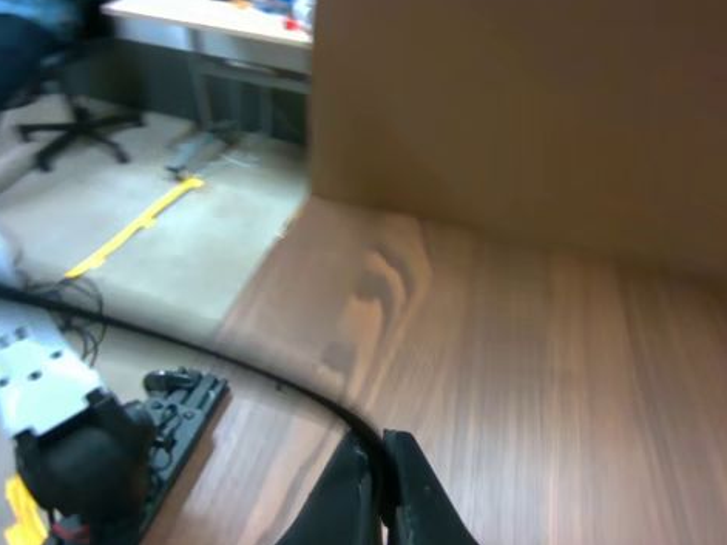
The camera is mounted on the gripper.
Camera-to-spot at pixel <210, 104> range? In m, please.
2.6 m
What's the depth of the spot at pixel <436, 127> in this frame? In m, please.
0.7 m
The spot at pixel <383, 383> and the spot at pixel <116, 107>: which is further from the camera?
The spot at pixel <116, 107>
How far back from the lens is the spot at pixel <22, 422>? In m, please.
0.3 m
